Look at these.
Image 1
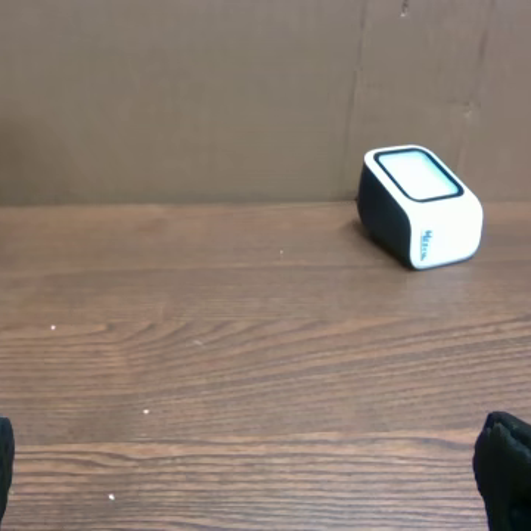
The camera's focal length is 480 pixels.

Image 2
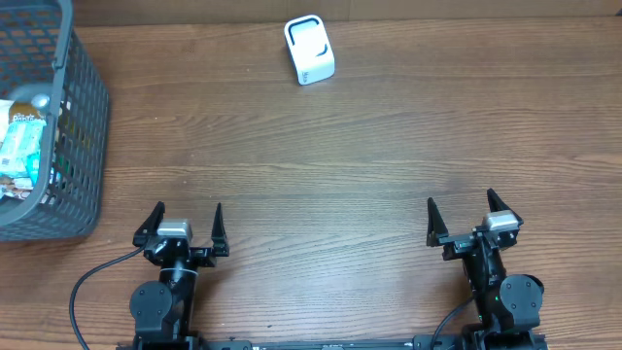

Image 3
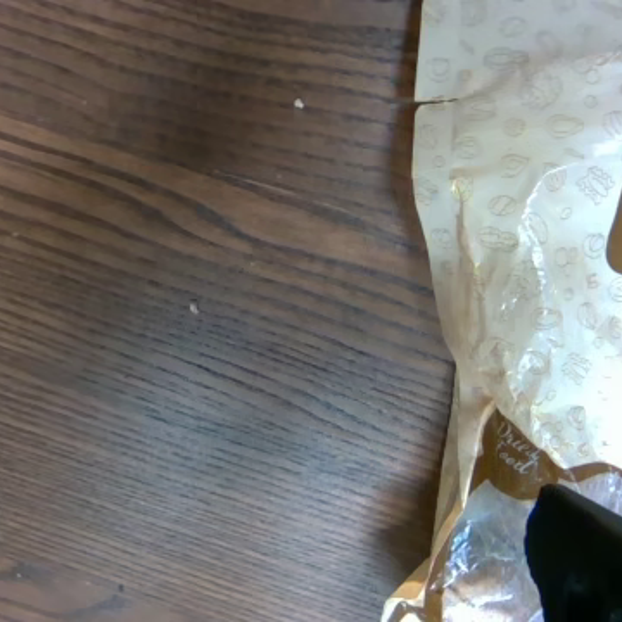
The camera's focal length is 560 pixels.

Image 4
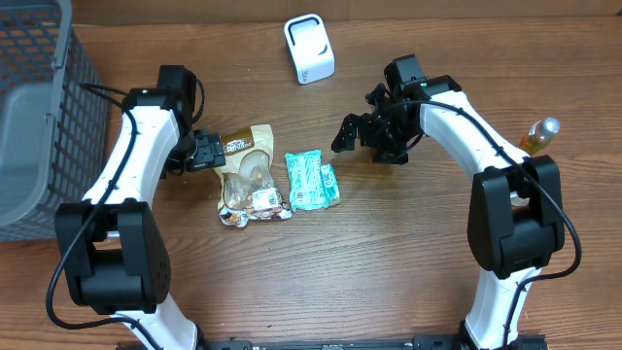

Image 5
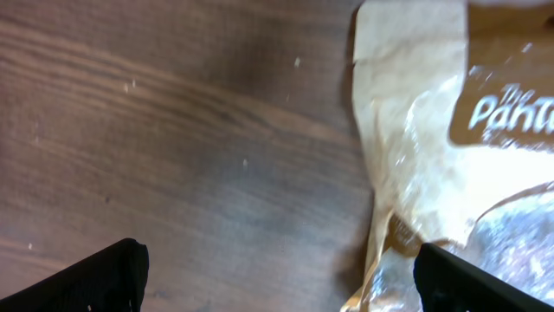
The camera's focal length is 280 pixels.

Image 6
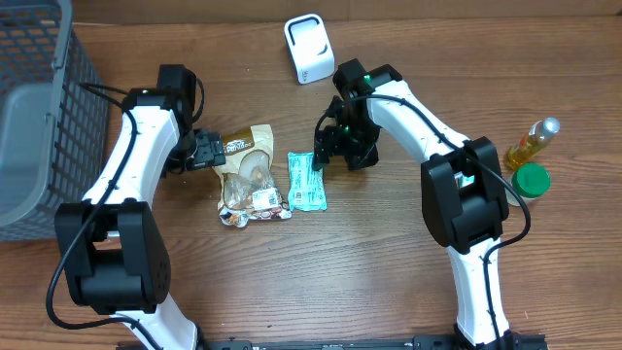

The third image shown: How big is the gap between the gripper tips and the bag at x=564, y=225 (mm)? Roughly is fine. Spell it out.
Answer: Eighty-seven millimetres.
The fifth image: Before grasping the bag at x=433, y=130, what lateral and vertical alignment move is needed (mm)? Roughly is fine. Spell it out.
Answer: Right by sixty-eight millimetres; up by thirty millimetres.
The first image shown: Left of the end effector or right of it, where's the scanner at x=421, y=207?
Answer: Right.
